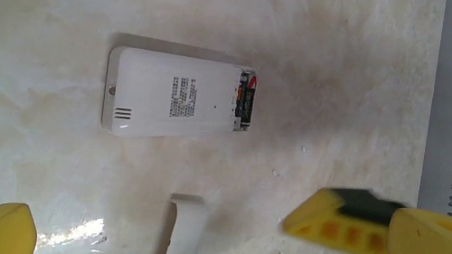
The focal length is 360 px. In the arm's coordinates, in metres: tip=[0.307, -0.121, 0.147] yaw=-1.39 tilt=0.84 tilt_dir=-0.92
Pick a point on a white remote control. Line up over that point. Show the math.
White remote control: pixel (164, 105)
Spot straight below the gripper: (34, 137)
Error right in the picture ~ 0.072 m
Error up in the picture ~ 0.012 m
Picture right, in the arm's axes = (cos(yaw), sin(yaw)) = (cos(-1.39), sin(-1.39)) = (0.180, -0.984)
Picture up, in the arm's axes = (-sin(yaw), cos(yaw)) = (0.984, 0.180)
Move = error right * picture right + error up * picture up = 0.072 * (0.180, -0.984) + 0.012 * (0.984, 0.180) = (0.025, -0.069) m
New position = tip + move = (0.307, -0.121) + (0.025, -0.069) = (0.332, -0.190) m
Distance to move = sqrt(0.025**2 + (-0.069)**2) = 0.073 m
Lined up before moving (within 0.02 m)? 0.073 >= 0.02, so no
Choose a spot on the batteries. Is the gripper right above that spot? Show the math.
Batteries: pixel (246, 99)
Spot straight below the gripper: (34, 137)
Error right in the picture ~ 0.153 m
Error up in the picture ~ 0.009 m
Picture right, in the arm's axes = (cos(yaw), sin(yaw)) = (cos(-1.39), sin(-1.39)) = (0.180, -0.984)
Picture up, in the arm's axes = (-sin(yaw), cos(yaw)) = (0.984, 0.180)
Move = error right * picture right + error up * picture up = 0.153 * (0.180, -0.984) + 0.009 * (0.984, 0.180) = (0.036, -0.149) m
New position = tip + move = (0.307, -0.121) + (0.036, -0.149) = (0.343, -0.270) m
Distance to move = sqrt(0.036**2 + (-0.149)**2) = 0.153 m
Lined up (within 0.02 m)? 0.153 >= 0.02, so no
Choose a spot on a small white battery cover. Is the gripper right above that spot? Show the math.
Small white battery cover: pixel (179, 232)
Spot straight below the gripper: (34, 137)
Error right in the picture ~ 0.099 m
Error up in the picture ~ -0.089 m
Picture right, in the arm's axes = (cos(yaw), sin(yaw)) = (cos(-1.39), sin(-1.39)) = (0.180, -0.984)
Picture up, in the arm's axes = (-sin(yaw), cos(yaw)) = (0.984, 0.180)
Move = error right * picture right + error up * picture up = 0.099 * (0.180, -0.984) + (-0.089) * (0.984, 0.180) = (-0.070, -0.113) m
New position = tip + move = (0.307, -0.121) + (-0.070, -0.113) = (0.237, -0.234) m
Distance to move = sqrt((-0.070)**2 + (-0.113)**2) = 0.133 m
Lined up (within 0.02 m)? 0.133 >= 0.02, so no
